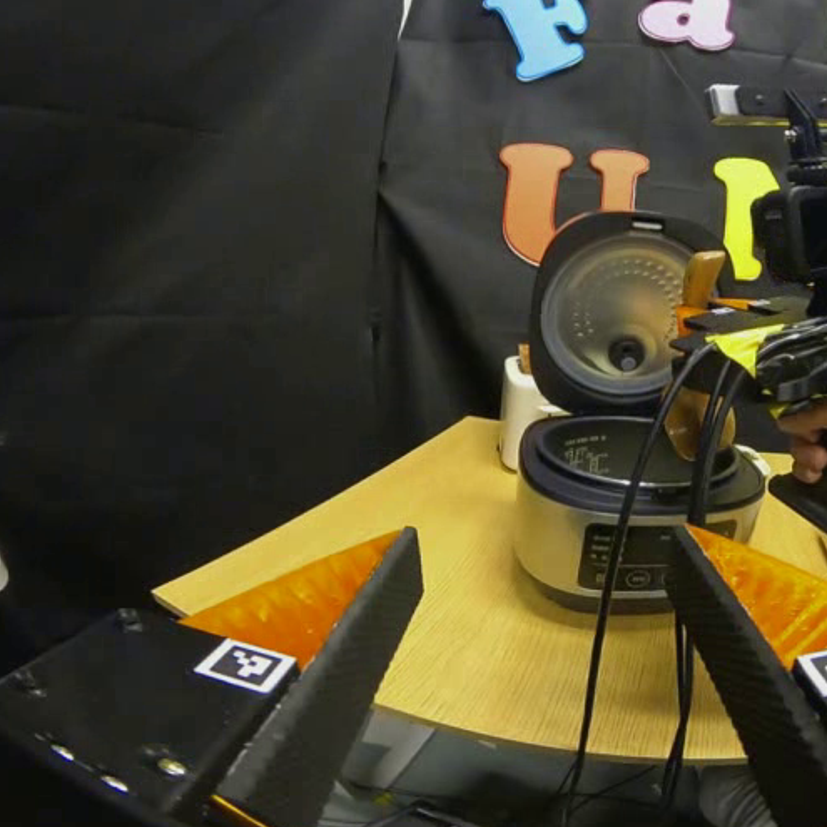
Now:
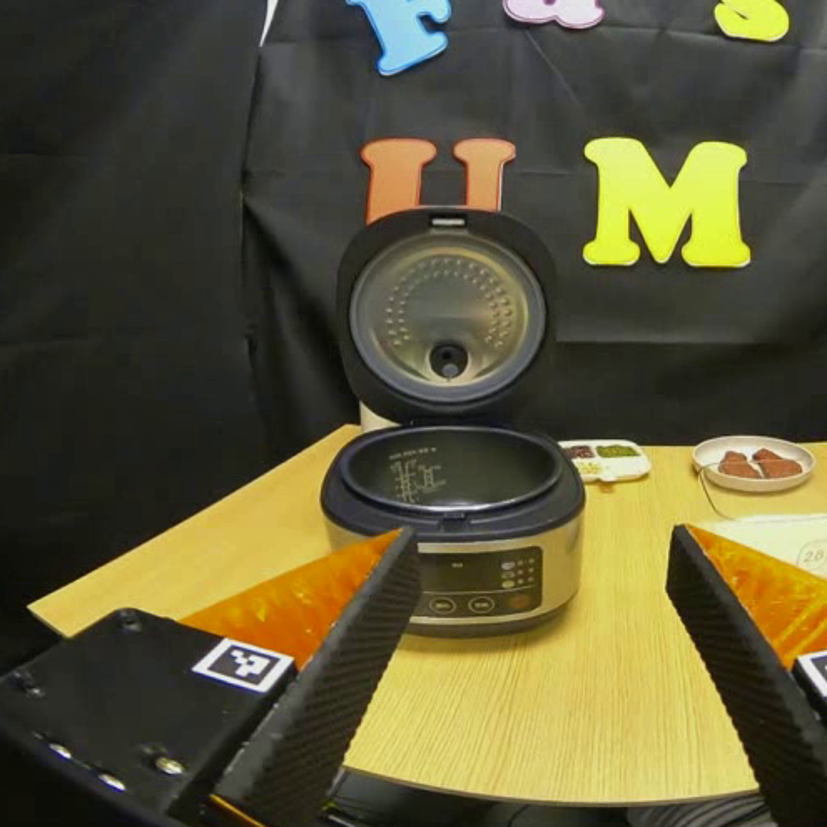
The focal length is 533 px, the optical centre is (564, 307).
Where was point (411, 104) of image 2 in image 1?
[548, 111]
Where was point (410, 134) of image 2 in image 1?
[547, 140]
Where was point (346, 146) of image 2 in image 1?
[484, 146]
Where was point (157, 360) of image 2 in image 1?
[281, 340]
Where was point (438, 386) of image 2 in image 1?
[614, 379]
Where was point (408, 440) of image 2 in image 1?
[584, 427]
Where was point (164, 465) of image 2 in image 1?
[274, 444]
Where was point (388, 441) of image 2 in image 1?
[570, 427]
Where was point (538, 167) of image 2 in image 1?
[670, 182]
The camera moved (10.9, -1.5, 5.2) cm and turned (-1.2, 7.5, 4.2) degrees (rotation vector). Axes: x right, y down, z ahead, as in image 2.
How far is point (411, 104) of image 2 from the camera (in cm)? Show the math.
Same point in image 1: (548, 111)
Lens distortion: too large to triangulate
Depth by eye ≈ 97.8 cm
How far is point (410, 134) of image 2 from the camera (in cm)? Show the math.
Same point in image 1: (547, 140)
Lens distortion: too large to triangulate
Depth by eye ≈ 97.8 cm
